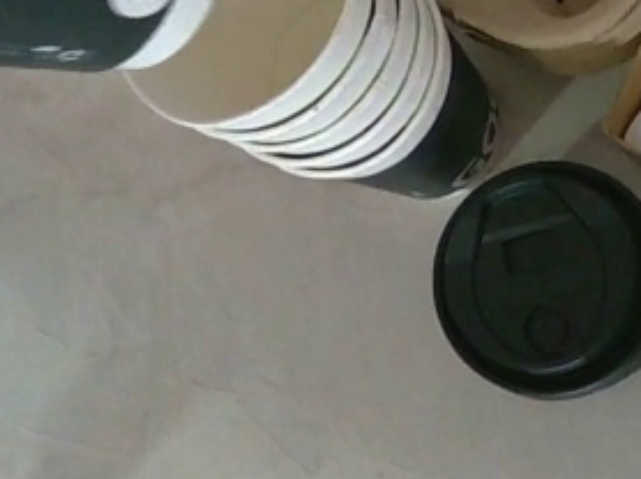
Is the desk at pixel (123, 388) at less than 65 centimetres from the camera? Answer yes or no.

yes

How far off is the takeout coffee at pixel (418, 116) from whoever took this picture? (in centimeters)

31.9 centimetres

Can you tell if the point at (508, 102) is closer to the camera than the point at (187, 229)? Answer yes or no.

yes

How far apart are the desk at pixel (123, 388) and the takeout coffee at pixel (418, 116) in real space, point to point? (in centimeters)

26.3 centimetres

